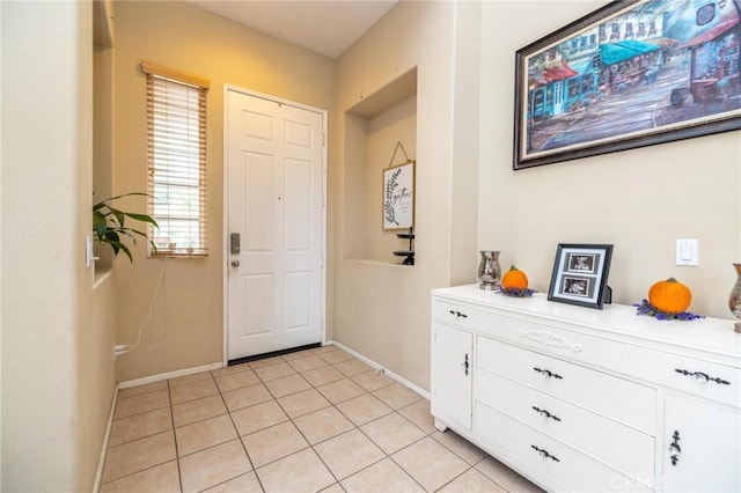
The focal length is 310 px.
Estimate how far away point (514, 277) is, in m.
1.786
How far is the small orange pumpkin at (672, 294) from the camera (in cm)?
125.6
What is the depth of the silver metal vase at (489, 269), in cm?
195.7
